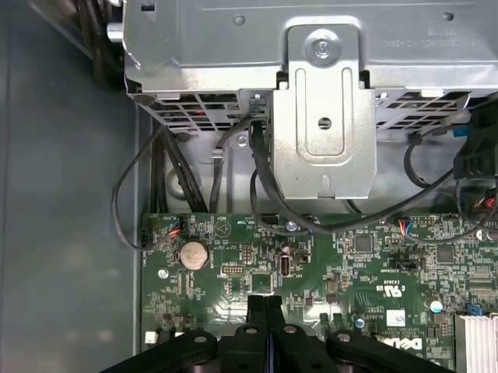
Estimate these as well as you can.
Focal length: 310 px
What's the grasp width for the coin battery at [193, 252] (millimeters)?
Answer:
21 mm
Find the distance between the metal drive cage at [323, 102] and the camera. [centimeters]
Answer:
14.6 cm
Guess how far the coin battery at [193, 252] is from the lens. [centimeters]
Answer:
22.1 cm
